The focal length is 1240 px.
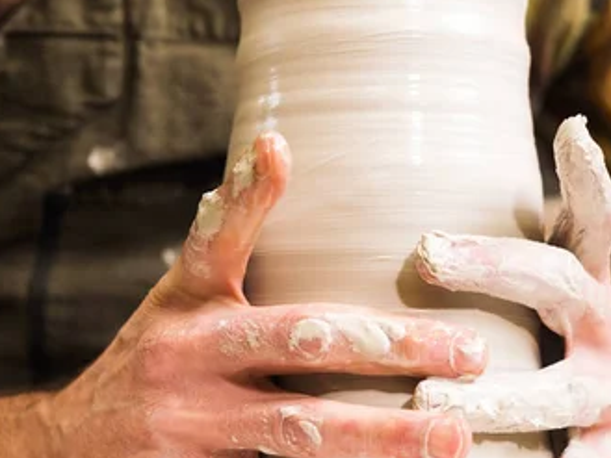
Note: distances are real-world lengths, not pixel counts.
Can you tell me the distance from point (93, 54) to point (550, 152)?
18.3 inches

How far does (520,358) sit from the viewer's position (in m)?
0.55

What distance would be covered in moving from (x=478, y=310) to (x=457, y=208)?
5cm

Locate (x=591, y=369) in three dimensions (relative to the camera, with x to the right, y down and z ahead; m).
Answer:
(0.13, 0.06, 0.55)

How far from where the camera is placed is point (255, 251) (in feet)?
1.88

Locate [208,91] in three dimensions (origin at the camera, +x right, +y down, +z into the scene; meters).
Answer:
(-0.07, -0.10, 0.90)

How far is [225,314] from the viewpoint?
518 mm

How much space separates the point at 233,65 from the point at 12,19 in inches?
6.1

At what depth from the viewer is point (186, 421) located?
52cm

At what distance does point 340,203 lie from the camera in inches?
21.5

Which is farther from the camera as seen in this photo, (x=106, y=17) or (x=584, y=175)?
(x=106, y=17)

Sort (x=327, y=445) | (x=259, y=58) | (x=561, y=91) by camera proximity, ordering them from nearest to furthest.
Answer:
1. (x=327, y=445)
2. (x=259, y=58)
3. (x=561, y=91)

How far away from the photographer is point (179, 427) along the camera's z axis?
0.52 metres

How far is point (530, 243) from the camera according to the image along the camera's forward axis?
53 centimetres

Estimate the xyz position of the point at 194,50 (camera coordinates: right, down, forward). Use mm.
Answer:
(-79, -128, 900)

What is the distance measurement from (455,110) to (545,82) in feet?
1.60

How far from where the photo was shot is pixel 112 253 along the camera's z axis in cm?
93

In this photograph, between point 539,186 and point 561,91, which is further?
point 561,91

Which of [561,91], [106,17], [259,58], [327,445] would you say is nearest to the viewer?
[327,445]

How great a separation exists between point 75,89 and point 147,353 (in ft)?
1.30

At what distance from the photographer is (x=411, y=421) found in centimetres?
48

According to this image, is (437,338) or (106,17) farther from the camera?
(106,17)

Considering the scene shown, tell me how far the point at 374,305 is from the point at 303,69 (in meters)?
0.11
